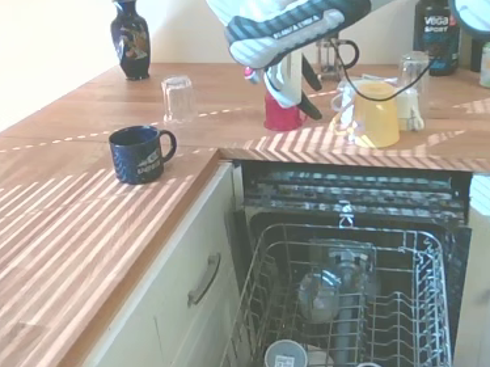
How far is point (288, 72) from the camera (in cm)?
96.4
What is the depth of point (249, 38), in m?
0.78
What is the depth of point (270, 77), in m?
0.92
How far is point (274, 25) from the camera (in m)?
0.74
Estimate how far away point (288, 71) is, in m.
0.97
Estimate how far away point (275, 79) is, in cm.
92.7
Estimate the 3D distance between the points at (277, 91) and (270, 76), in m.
0.03
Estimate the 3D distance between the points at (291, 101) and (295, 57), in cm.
11.0
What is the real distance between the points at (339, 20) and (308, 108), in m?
0.35
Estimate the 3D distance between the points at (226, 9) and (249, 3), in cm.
7.9
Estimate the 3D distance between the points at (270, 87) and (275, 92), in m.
0.01
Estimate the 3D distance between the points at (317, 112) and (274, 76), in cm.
15.6
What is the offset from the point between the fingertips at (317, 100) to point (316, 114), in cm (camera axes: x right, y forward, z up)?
-0.7, -3.7, -3.1
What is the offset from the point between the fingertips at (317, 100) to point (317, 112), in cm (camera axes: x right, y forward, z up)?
-0.6, -4.4, -2.6
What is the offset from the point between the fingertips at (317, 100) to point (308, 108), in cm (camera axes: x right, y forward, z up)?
-2.5, -5.6, -1.9
